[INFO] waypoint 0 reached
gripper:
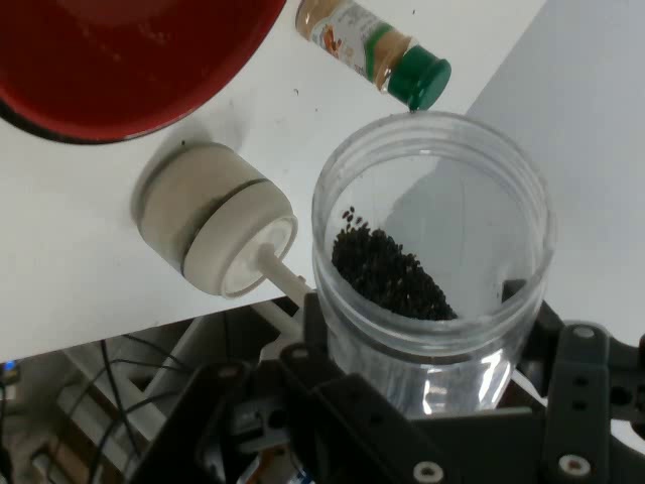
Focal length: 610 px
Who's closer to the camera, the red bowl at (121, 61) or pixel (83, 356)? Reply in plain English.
The nearer to the camera, of the red bowl at (121, 61) and pixel (83, 356), is the red bowl at (121, 61).

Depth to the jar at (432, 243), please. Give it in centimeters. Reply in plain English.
The range from the camera to the jar at (432, 243) is 19.3 cm.

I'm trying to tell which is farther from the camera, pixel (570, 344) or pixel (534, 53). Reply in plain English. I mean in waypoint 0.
Between pixel (534, 53) and pixel (570, 344), the one that lies farther from the camera is pixel (534, 53).

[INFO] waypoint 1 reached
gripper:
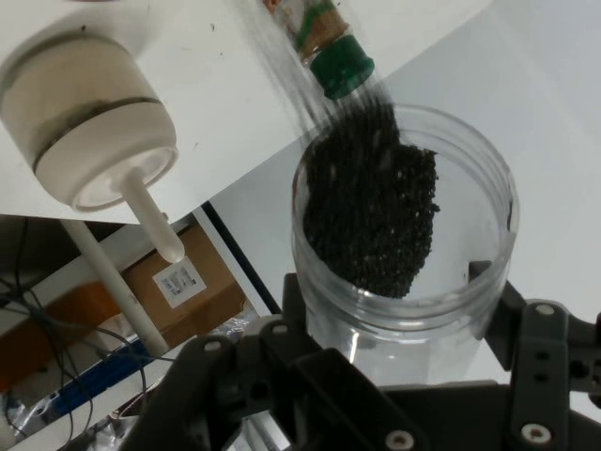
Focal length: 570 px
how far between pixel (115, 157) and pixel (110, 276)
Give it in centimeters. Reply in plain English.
The estimated distance from pixel (110, 276) to pixel (115, 157) is 95.1 cm.

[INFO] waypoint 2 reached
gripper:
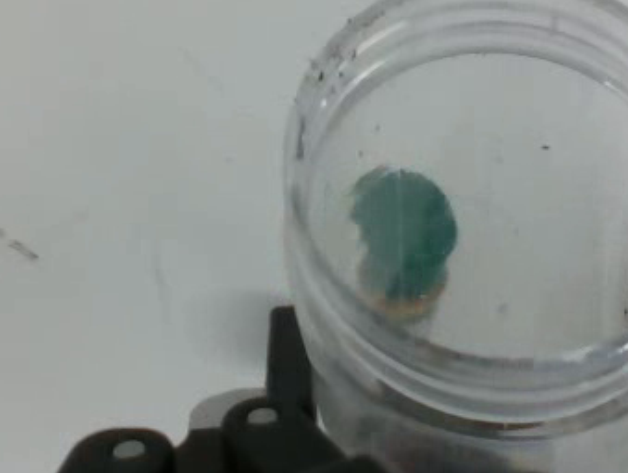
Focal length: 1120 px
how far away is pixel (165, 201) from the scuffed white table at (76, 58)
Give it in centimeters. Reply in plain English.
The vector from the scuffed white table at (76, 58) to pixel (165, 201) has a length of 10.1 cm.

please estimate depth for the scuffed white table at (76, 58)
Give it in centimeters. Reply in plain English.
The estimated depth of the scuffed white table at (76, 58) from the camera is 55.4 cm.

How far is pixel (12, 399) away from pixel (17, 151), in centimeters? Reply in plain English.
The 3D distance between pixel (12, 399) and pixel (17, 151) comes to 12.9 cm.

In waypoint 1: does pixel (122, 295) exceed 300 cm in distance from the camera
Nope

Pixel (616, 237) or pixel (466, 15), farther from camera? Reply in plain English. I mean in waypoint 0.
Ranking pixel (616, 237) and pixel (466, 15) by depth, the farther comes out as pixel (616, 237).

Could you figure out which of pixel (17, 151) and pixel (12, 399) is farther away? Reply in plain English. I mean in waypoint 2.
Checking pixel (17, 151) against pixel (12, 399), the farther from the camera turns out to be pixel (17, 151).

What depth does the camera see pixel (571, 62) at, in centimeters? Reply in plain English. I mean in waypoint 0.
The z-distance from the camera to pixel (571, 62) is 102.2 cm.

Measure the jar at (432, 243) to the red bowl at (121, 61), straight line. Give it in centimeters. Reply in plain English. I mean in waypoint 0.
Taking depth into account, the jar at (432, 243) and the red bowl at (121, 61) are 15.2 cm apart.

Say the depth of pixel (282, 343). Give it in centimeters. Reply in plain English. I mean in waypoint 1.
The depth at pixel (282, 343) is 13.7 cm.

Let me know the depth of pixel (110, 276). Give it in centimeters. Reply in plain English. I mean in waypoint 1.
As far as I can tell, pixel (110, 276) is 118.9 cm from the camera.

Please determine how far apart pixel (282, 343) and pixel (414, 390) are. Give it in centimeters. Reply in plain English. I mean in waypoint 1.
Going straight from pixel (282, 343) to pixel (414, 390) covers 3.5 cm.

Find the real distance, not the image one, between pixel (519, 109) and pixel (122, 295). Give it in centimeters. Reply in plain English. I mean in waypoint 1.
The direct distance between pixel (519, 109) and pixel (122, 295) works out to 86.3 cm.

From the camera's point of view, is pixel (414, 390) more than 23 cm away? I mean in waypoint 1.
Nope

